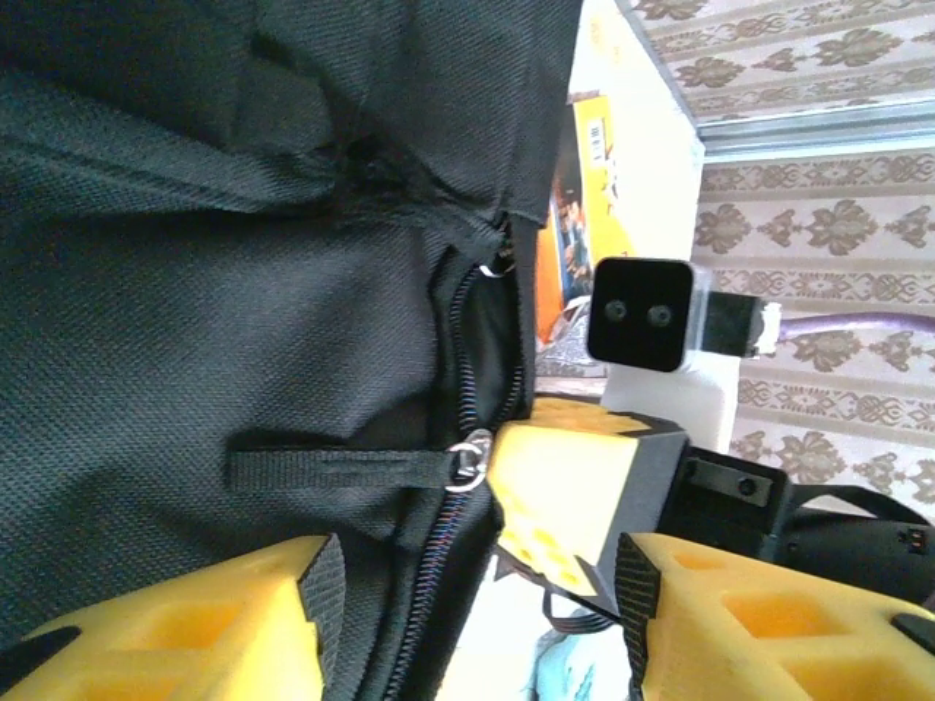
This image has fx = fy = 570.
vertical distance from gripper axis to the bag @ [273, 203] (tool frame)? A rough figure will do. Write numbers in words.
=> up: five centimetres
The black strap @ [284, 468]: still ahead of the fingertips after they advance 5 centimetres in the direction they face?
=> nope
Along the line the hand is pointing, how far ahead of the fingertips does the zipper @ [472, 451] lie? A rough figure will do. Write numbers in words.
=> four centimetres
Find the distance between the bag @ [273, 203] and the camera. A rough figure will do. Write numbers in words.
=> twelve centimetres
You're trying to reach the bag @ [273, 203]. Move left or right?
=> left
